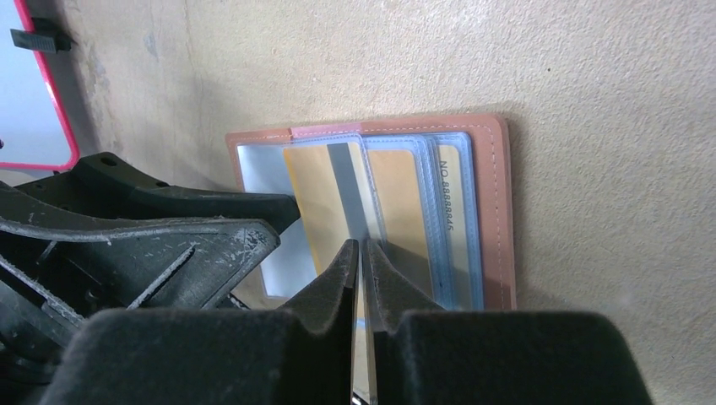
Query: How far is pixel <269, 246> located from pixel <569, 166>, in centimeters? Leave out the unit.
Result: 11.1
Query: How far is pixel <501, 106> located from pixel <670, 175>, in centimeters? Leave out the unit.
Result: 4.6
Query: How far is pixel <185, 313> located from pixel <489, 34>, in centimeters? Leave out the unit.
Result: 10.7
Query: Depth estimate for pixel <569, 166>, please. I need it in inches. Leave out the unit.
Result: 4.1
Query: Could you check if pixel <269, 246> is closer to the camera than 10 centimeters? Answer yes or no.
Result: no
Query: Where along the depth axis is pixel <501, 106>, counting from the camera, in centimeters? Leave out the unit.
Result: 11.0
